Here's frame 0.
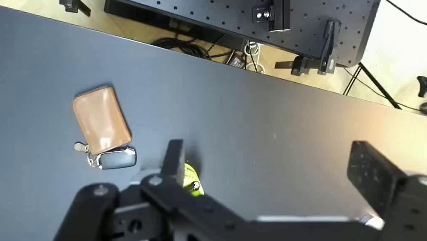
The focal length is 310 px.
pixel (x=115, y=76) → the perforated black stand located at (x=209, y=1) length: 22.5 cm
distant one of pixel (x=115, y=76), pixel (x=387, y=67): pixel (x=387, y=67)
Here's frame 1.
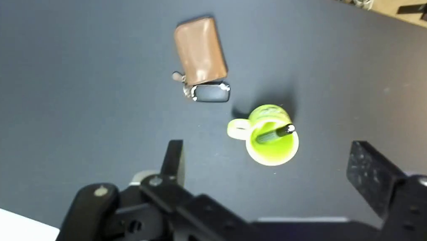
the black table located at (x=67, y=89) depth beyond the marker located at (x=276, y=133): 11.3 cm
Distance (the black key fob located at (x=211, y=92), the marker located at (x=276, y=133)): 15.3 cm
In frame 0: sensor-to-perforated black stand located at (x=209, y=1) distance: 55.6 cm
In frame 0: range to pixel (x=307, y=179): 70.1 cm
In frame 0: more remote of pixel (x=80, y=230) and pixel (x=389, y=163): pixel (x=389, y=163)
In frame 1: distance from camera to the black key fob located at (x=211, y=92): 59.9 cm
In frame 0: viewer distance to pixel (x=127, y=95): 58.9 cm
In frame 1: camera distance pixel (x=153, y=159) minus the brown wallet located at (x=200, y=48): 11.8 cm
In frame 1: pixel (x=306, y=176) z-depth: 65.5 cm
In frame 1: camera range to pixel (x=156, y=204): 10.4 cm
